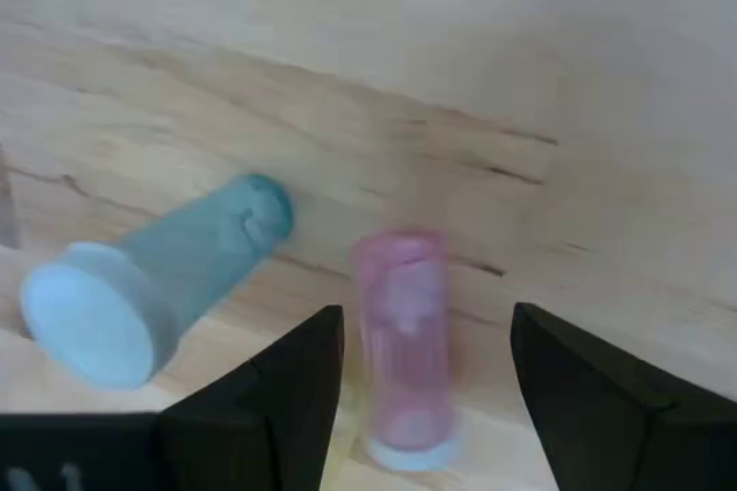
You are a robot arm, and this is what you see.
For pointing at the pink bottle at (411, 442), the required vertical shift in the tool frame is down.
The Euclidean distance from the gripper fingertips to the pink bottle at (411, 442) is 4.4 centimeters.
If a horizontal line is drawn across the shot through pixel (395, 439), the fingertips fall above it.
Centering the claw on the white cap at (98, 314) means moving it 5.5 centimeters left and 2.2 centimeters up.
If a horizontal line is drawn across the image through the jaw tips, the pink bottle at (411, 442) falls below it.
